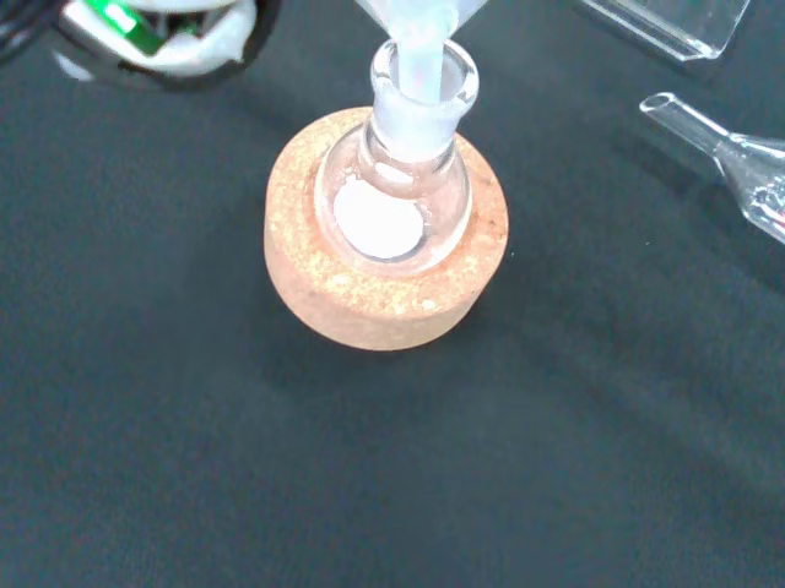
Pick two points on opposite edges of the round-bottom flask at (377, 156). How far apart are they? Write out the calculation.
Real span ≈ 4.3 cm
Edge pixels: (327, 154), (463, 161)
Span in pixels = sqrt((463 - 327)^2 + (161 - 154)^2) = 136 px
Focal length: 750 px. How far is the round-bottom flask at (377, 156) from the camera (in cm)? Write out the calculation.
Depth = focal length * real span / span in pixels = 750 * 4.3 / 136 = 23.7 cm
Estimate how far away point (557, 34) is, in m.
0.330
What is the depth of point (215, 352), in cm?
23.8
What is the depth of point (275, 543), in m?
0.218
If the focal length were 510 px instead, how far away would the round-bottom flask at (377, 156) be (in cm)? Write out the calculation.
Depth = focal length * real span / span in pixels = 510 * 4.3 / 136 = 16.1 cm
